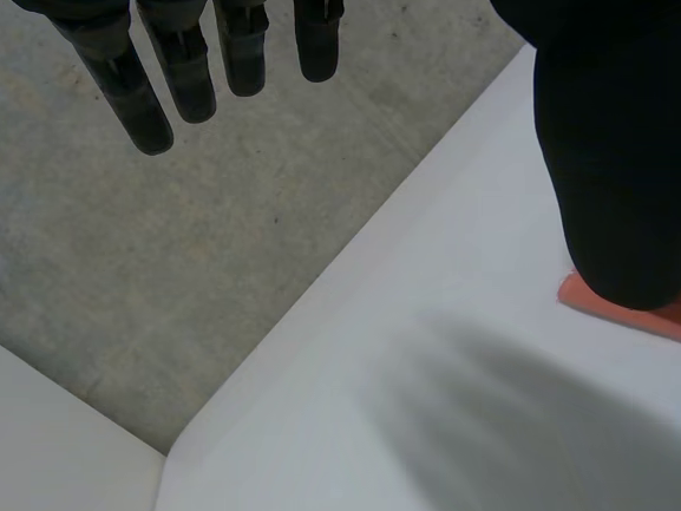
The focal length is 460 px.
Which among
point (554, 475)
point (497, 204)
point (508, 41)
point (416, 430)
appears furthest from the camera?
point (508, 41)

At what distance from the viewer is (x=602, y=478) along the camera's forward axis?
17.7 cm

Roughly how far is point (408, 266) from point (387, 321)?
0.07m

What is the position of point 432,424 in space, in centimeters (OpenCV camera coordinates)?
(5.3, 9.8, 26.8)

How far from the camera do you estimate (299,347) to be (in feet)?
1.73

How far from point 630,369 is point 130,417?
25.09 inches

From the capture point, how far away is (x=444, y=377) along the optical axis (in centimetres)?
29.1

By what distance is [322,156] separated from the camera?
659 mm

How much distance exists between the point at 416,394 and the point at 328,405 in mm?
102

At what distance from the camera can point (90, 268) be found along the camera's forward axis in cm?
60.4

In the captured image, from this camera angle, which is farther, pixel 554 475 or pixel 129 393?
pixel 129 393

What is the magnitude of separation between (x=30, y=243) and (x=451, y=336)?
0.55 meters

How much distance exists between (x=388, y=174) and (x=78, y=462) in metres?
0.54

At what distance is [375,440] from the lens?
0.30 metres

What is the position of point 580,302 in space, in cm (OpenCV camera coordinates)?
(12.4, 2.4, 24.0)

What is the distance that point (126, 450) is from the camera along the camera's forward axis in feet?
1.94

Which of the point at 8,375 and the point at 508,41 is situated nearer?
the point at 8,375

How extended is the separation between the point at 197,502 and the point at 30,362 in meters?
0.33

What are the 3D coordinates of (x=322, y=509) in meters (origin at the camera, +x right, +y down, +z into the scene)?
(-0.011, 0.159, 0.288)

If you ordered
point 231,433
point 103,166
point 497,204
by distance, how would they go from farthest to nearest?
point 103,166
point 231,433
point 497,204

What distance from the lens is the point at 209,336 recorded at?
2.150 ft

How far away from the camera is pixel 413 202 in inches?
22.69

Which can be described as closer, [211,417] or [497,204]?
[497,204]
